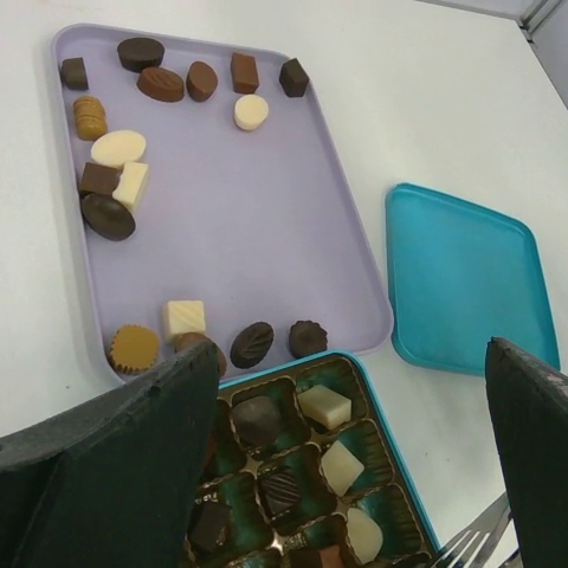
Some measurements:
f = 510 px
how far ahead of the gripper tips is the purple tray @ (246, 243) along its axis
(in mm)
about 198 millimeters
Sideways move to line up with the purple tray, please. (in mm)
82 millimeters left
